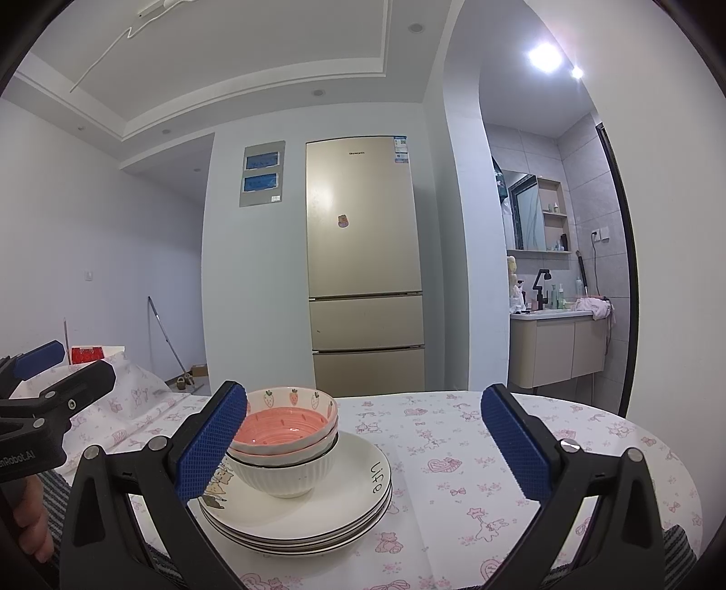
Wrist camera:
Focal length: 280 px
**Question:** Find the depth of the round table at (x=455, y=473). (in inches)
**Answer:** 11.3 in

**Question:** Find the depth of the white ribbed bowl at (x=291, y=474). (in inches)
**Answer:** 8.0 in

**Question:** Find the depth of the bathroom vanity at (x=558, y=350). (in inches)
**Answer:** 51.9 in

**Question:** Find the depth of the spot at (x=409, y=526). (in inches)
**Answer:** 8.0 in

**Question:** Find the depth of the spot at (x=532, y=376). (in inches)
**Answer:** 52.6 in

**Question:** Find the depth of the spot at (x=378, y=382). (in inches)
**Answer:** 49.8 in

